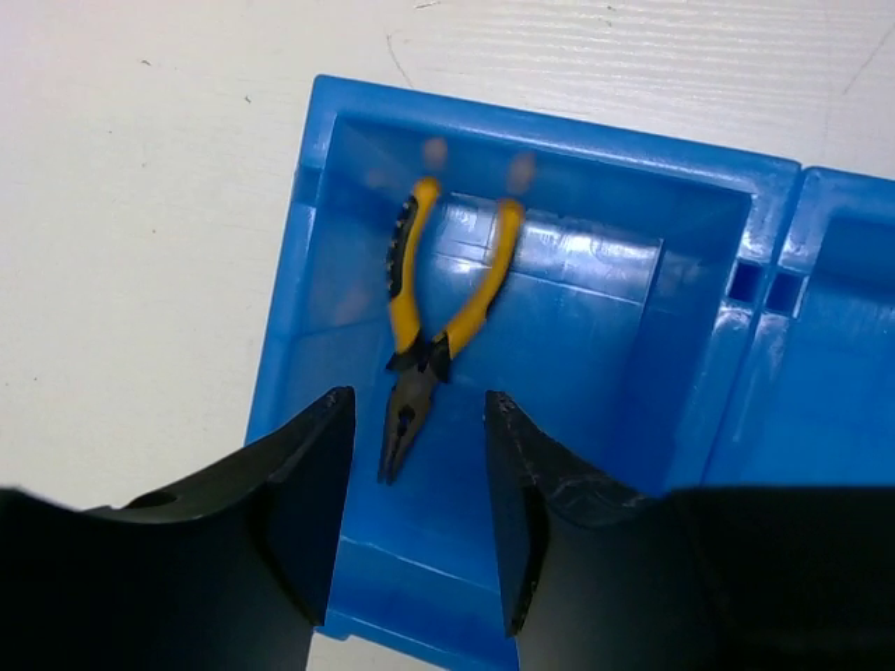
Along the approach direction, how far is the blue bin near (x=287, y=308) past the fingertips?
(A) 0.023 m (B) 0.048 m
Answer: B
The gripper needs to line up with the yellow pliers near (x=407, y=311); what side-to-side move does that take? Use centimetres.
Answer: 1.0 cm left.
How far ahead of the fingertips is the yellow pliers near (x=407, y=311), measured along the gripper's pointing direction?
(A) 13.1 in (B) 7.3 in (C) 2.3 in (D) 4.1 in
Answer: D
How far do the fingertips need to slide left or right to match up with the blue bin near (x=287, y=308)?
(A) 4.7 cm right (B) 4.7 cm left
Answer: B
